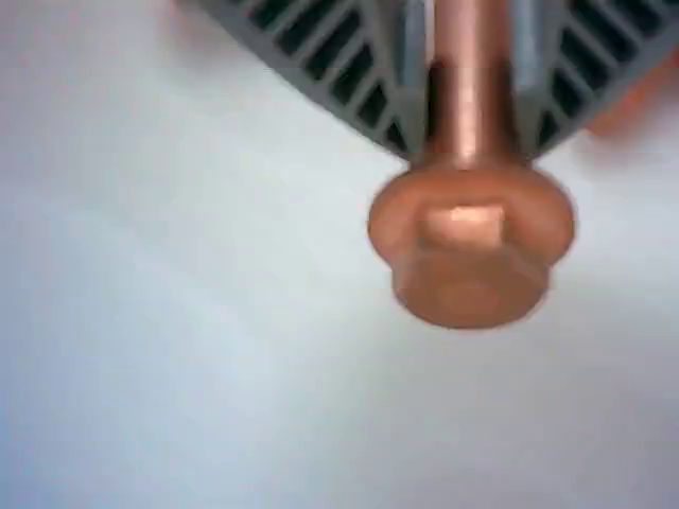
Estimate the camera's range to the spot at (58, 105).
I'd say 5 in.
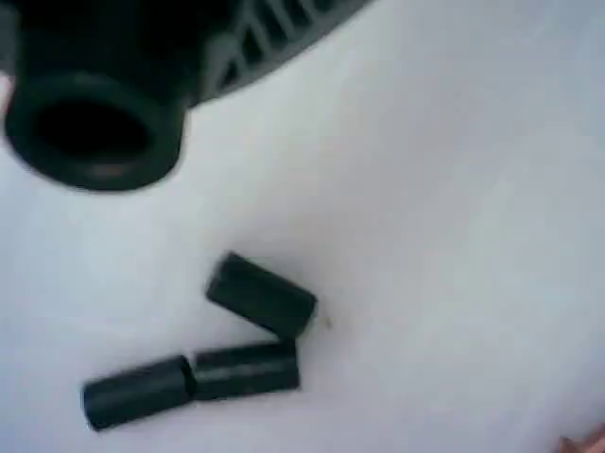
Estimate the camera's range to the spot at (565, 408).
I'd say 10 in.
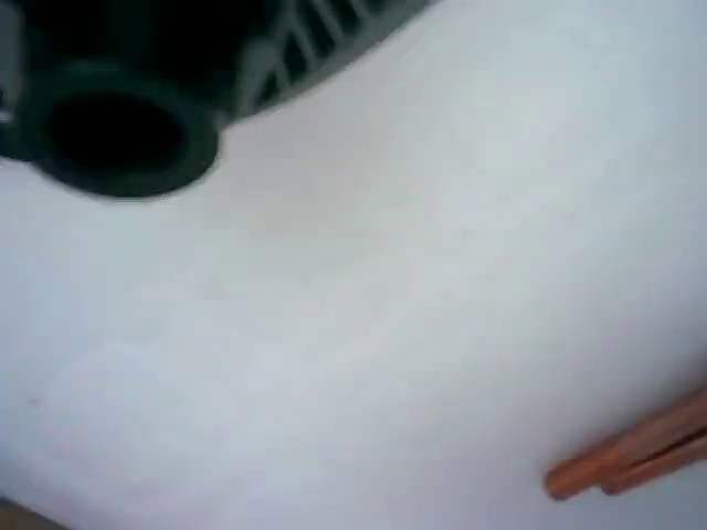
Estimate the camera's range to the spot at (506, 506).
I'd say 8 in.
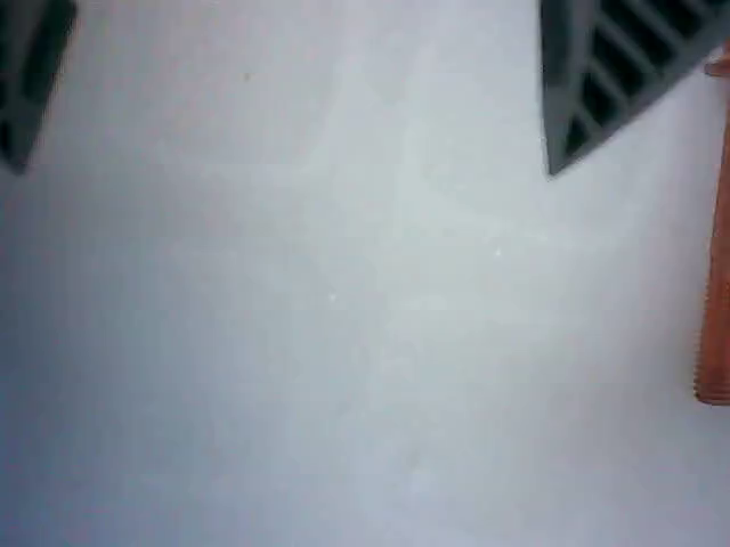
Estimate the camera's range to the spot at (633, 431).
I'd say 9 in.
